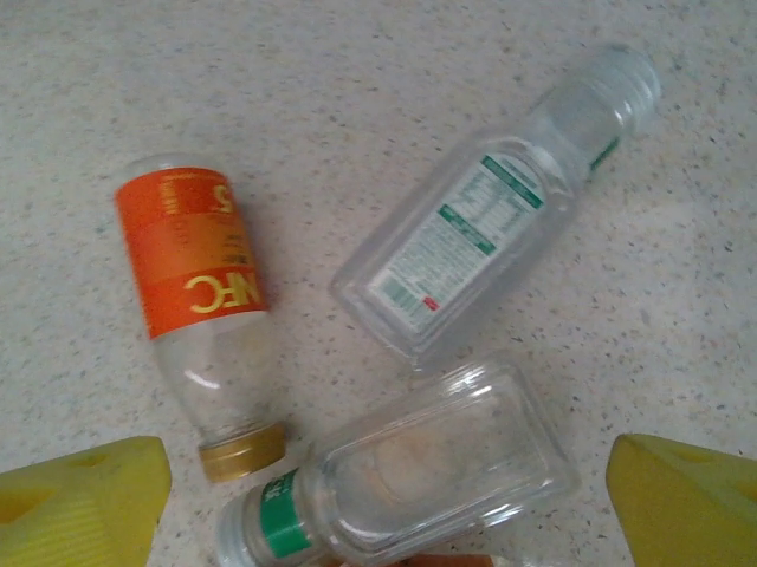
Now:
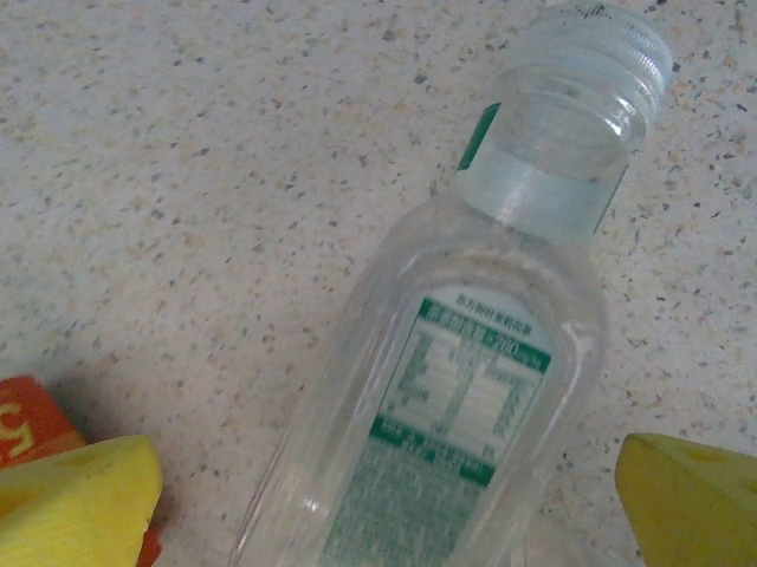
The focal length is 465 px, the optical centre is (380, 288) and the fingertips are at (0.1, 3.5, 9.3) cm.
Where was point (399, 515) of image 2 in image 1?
[439, 256]
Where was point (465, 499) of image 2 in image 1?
[476, 258]
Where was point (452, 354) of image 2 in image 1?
[492, 185]
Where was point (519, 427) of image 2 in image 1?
[515, 231]
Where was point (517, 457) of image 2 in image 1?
[510, 247]
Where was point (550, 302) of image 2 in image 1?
[550, 177]
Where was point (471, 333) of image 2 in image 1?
[505, 178]
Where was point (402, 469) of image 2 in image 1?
[449, 234]
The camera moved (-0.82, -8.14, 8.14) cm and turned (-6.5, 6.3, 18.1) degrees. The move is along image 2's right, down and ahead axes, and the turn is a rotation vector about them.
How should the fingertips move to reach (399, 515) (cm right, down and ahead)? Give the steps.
Same point in image 1: (439, 256)
Lens distortion: small
With the camera's turn undone = (439, 256) rotated by (6.5, -6.3, -18.1) degrees = (368, 195)
Parallax in y = 195 - 515 = -320 px
Pixels from centre = 195 - 288 = -93 px
Depth = (focal length * move down - pixels from centre * move ahead) / parallax = (465 * (-8.14) - (-93) * 8.14) / (-320) = (-3785.1 - (-757.02)) / (-320) = -3028.08 / (-320) = 9.5 cm
Right of the camera = (x - centre x) * depth / focal length = (399 - 380) * 9.5 / 465 = 0.4 cm
Down from the camera = (y - centre y) * depth / focal length = (515 - 288) * 9.5 / 465 = 4.6 cm
From the fingertips = (right, down, depth) - fingertips = (0.4, 4.6, 9.5) - (0.1, 3.5, 9.3) = (0.3, 1.1, 0.2) cm
Would the fingertips close on that exact spot? maybe
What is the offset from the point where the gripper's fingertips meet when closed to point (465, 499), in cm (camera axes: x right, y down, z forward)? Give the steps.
Same point in image 1: (476, 258)
Lens distortion: small
With the camera's turn undone = (476, 258) rotated by (6.5, -6.3, -18.1) degrees = (403, 185)
Parallax in y = 185 - 499 = -314 px
Pixels from centre = 185 - 288 = -103 px
Depth = (focal length * move down - pixels from centre * move ahead) / parallax = (465 * (-8.14) - (-103) * 8.14) / (-314) = (-3785.1 - (-838.42)) / (-314) = -2946.68 / (-314) = 9.4 cm
Right of the camera = (x - centre x) * depth / focal length = (465 - 380) * 9.4 / 465 = 1.7 cm
Down from the camera = (y - centre y) * depth / focal length = (499 - 288) * 9.4 / 465 = 4.3 cm
From the fingertips = (right, down, depth) - fingertips = (1.7, 4.3, 9.4) - (0.1, 3.5, 9.3) = (1.6, 0.8, 0.1) cm
Would the fingertips close on that exact spot? yes
